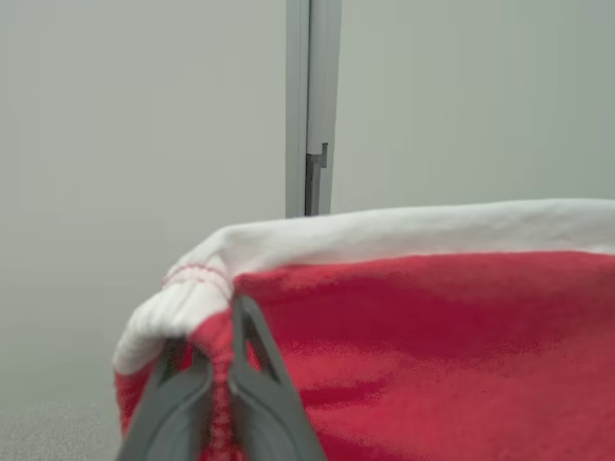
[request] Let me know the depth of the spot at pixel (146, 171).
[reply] It's roughly 62.1 cm from the lens.
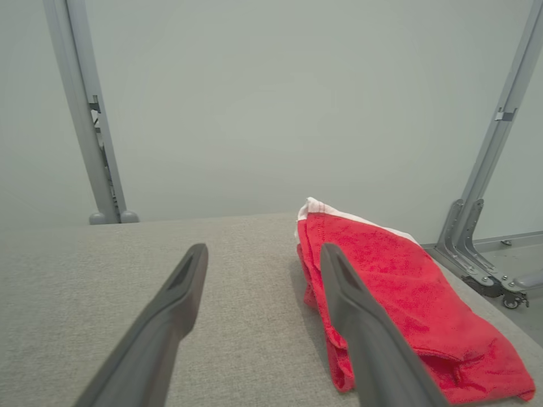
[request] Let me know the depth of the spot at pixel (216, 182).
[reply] It's roughly 70.3 cm from the lens.
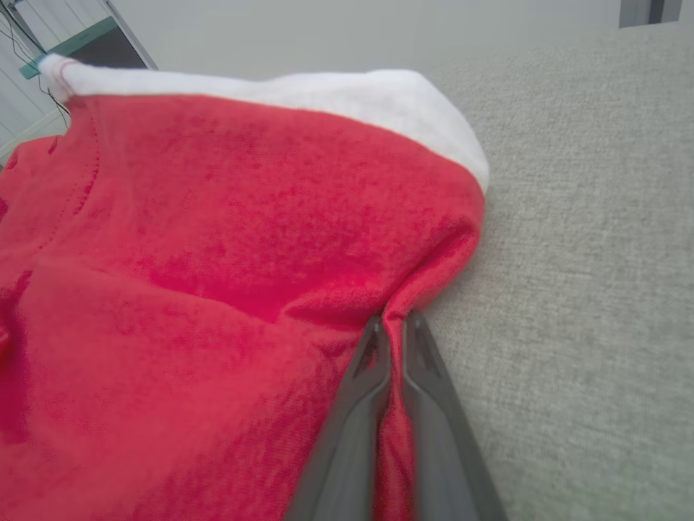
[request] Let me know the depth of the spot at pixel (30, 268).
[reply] It's roughly 12.9 cm from the lens.
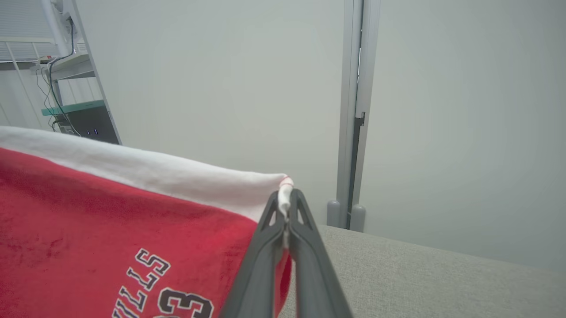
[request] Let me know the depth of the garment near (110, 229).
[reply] It's roughly 13.7 cm from the lens.
